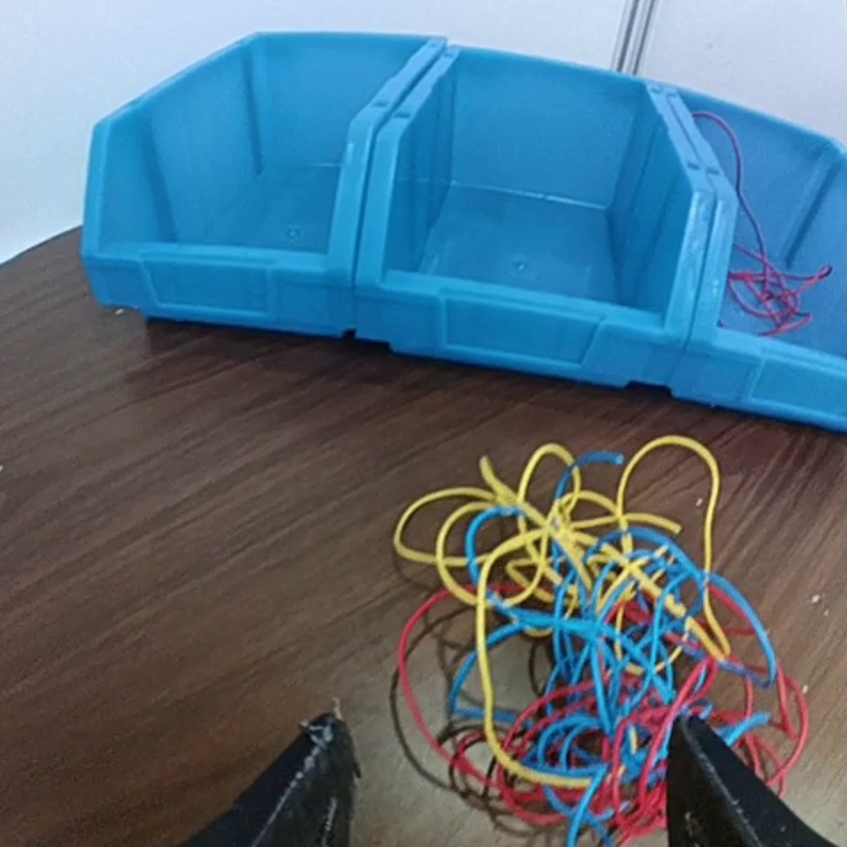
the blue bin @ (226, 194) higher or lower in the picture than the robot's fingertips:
higher
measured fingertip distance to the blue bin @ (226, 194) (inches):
15.9
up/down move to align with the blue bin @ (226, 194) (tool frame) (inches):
3.6 up
